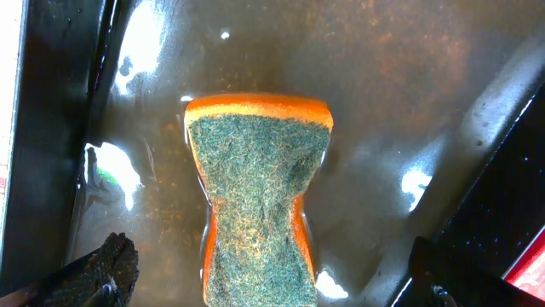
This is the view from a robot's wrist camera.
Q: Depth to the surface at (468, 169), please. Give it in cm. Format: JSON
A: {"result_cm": 13.4}
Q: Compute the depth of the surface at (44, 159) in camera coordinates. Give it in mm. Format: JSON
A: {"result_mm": 95}
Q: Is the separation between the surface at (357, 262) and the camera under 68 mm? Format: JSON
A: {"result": false}
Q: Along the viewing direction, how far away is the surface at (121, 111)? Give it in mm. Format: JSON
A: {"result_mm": 111}
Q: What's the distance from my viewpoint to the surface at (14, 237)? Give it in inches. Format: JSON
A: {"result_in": 3.7}
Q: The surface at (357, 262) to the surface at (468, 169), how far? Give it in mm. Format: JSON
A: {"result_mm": 73}
